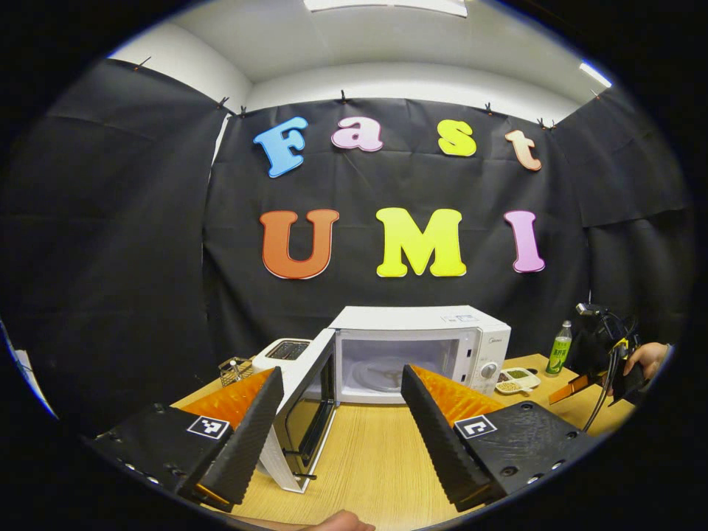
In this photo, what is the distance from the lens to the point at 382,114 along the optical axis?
902 mm

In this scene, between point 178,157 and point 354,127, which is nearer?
point 178,157

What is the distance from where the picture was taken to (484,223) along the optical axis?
831 millimetres

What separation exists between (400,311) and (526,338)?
0.65 metres

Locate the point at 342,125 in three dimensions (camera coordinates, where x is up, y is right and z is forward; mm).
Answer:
(739, -50, 921)

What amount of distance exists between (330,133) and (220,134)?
560mm

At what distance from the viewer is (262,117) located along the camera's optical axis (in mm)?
936

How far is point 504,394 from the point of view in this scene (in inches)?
17.67

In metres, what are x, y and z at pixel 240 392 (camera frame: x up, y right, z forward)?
(-0.077, -0.061, 0.099)

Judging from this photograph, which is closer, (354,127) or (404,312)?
(404,312)

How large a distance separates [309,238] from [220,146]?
719 mm

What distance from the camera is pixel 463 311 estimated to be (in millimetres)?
597

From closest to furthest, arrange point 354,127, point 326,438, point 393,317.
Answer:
point 326,438 < point 393,317 < point 354,127

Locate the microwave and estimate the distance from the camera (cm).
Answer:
[421,352], 60.6 cm

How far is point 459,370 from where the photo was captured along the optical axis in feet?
1.47

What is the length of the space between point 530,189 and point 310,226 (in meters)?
0.99

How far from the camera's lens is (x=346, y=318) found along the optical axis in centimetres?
55.3

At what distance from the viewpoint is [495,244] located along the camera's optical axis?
809mm
